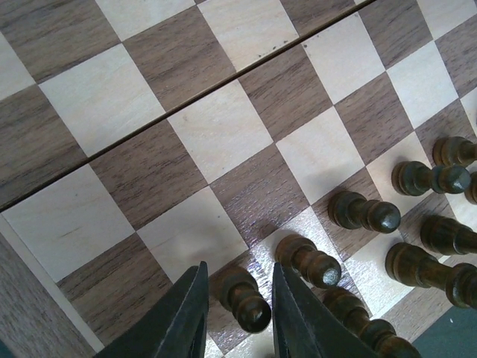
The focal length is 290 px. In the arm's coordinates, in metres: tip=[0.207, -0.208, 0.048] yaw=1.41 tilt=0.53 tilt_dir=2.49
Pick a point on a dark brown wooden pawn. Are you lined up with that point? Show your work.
Dark brown wooden pawn: at (242, 299)
Spot straight below the gripper: (234, 273)
Offset right in the picture: about 0.000 m
Offset up in the picture: about -0.005 m
Picture right, in the arm's axes = (cos(yaw), sin(yaw)) = (cos(1.41), sin(1.41)) = (0.160, 0.987)
Picture up, in the arm's axes = (-sin(yaw), cos(yaw)) = (-0.987, 0.160)
Move = offset right * picture right + offset up * picture up = 0.000 * (0.160, 0.987) + (-0.005) * (-0.987, 0.160) = (0.005, -0.001) m
Target = tip + move = (0.207, -0.208) + (0.005, -0.001) = (0.212, -0.209) m
Distance to move = sqrt(0.005^2 + (-0.001)^2) = 0.005 m
Lined up (within 0.02 m)? 0.005 < 0.02, so yes
